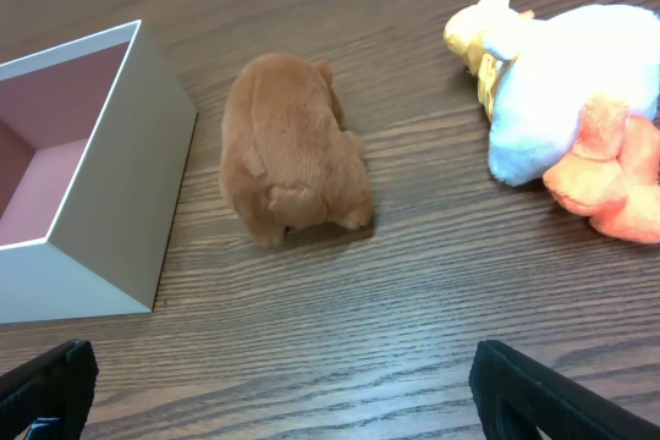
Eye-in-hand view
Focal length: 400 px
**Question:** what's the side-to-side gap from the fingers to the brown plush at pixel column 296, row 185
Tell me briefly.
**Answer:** Estimate: 0.4 inches to the right.

